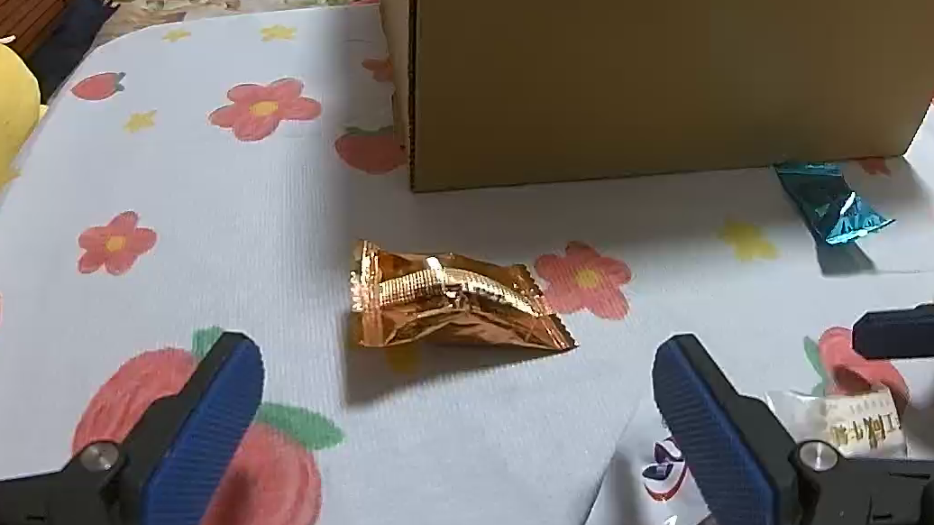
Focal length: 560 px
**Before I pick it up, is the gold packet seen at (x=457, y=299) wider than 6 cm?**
No

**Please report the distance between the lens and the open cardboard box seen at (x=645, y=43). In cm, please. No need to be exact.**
Roughly 18 cm.

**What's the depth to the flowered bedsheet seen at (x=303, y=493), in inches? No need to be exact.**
Approximately 5 in.

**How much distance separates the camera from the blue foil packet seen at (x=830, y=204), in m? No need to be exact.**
Roughly 0.20 m.

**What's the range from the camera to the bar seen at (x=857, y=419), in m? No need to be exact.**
About 0.12 m from the camera.

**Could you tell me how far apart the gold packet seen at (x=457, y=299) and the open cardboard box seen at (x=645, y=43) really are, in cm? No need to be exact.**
Somewhere around 11 cm.

